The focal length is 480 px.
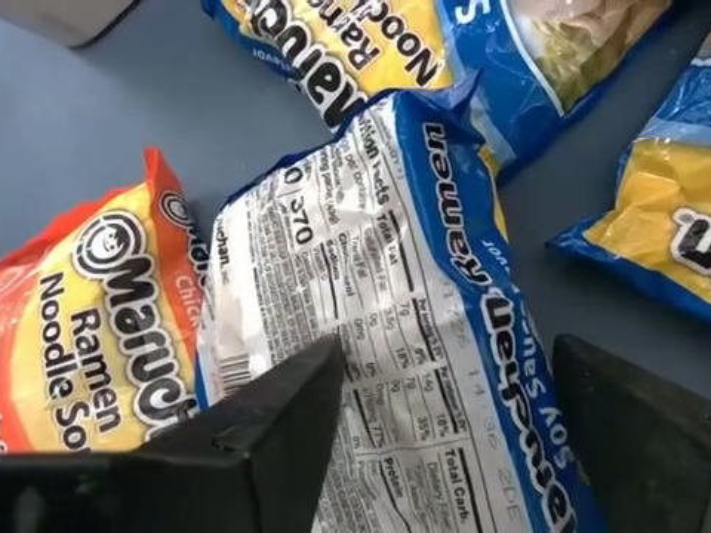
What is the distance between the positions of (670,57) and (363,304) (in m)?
0.113

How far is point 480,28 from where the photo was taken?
4.79 inches

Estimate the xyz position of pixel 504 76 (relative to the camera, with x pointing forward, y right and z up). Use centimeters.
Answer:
(12.0, 3.8, 4.9)

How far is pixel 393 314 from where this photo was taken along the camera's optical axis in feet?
0.341

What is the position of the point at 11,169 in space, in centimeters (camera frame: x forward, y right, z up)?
(23.4, -15.6, 4.4)

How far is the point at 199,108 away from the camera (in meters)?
0.195

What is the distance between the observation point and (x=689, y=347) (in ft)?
0.390

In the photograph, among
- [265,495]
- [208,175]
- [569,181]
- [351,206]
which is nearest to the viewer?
[265,495]

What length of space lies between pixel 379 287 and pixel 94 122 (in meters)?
0.174

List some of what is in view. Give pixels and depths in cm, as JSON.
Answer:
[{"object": "blue packet", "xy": [388, 282], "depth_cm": 10.5}, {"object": "orange packet", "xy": [61, 341], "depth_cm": 15.1}]

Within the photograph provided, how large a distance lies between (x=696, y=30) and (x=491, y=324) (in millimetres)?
107

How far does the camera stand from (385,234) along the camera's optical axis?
0.106 metres

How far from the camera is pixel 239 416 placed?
2.71 inches

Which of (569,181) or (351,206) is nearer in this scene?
(351,206)

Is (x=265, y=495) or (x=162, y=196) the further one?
(x=162, y=196)

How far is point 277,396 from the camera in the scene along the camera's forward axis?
75 mm

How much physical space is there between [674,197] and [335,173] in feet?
0.268

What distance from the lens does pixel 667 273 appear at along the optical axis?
0.108 m
